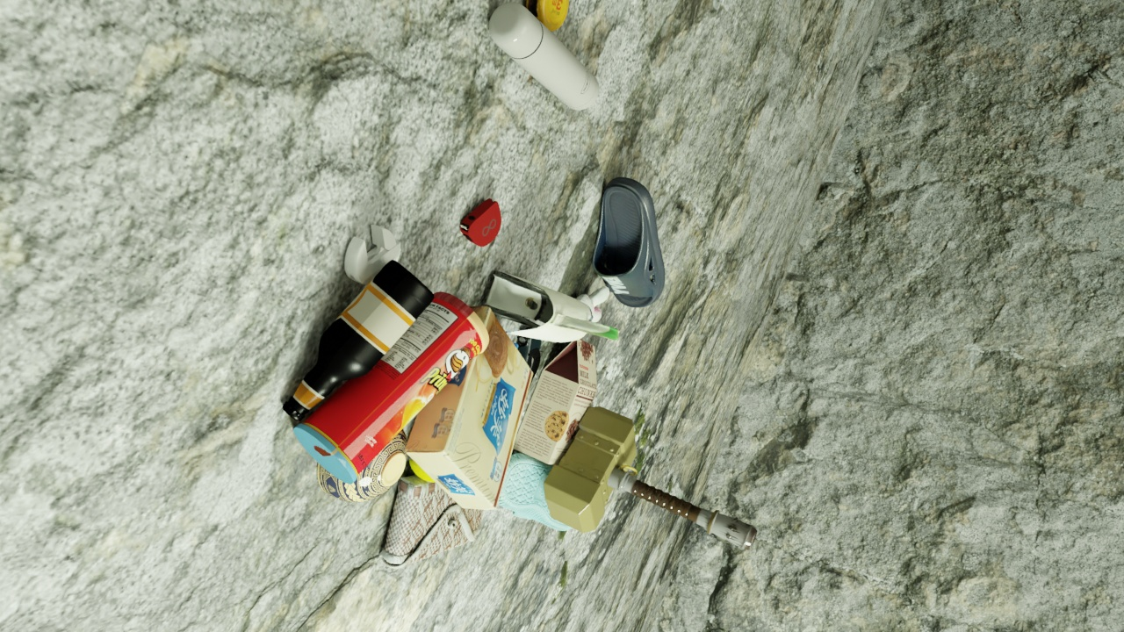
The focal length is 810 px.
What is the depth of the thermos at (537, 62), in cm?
96.7
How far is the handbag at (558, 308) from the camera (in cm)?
109.0
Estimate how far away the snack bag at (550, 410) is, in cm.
134.7
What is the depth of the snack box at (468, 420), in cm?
100.4
